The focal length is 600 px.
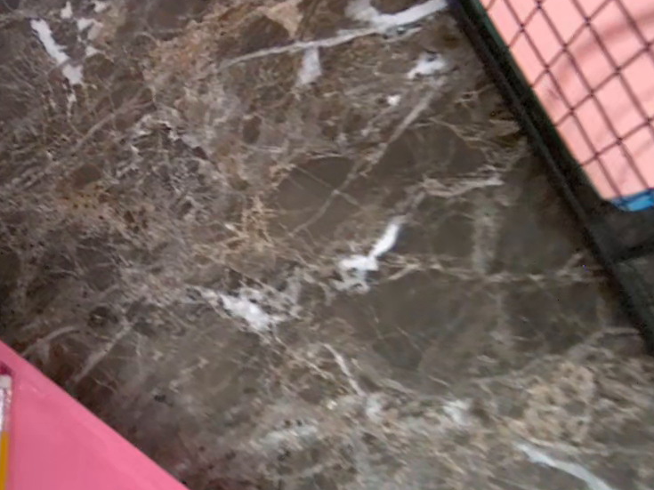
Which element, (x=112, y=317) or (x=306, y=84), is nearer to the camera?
(x=112, y=317)

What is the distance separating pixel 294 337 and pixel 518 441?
7.6cm

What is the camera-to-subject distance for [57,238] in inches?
9.18

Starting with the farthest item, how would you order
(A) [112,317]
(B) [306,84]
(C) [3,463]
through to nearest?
(B) [306,84]
(A) [112,317]
(C) [3,463]

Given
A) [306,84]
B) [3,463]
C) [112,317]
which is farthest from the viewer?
[306,84]

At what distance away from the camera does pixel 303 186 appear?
24.2cm

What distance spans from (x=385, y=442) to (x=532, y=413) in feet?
0.154

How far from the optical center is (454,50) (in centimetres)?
25.4

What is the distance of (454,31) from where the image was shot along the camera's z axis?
0.837 ft

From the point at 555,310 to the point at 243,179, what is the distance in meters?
0.113

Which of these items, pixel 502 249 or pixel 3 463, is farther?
pixel 502 249

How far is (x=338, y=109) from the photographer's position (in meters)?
0.248

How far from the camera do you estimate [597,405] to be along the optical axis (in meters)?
0.234

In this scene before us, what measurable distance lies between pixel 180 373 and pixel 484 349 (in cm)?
10.6

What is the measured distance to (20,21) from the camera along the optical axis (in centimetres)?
24.9

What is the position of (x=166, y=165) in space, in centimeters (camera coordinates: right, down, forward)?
(-6.5, -3.1, 24.1)

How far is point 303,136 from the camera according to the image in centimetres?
24.6

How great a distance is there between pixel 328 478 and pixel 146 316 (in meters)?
0.085

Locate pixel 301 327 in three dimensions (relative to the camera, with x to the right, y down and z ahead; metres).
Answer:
(-0.011, 0.029, 0.233)

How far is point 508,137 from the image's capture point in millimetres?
249

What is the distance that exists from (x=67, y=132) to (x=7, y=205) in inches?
1.60

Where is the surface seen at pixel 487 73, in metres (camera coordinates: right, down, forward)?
(0.054, -0.059, 0.253)
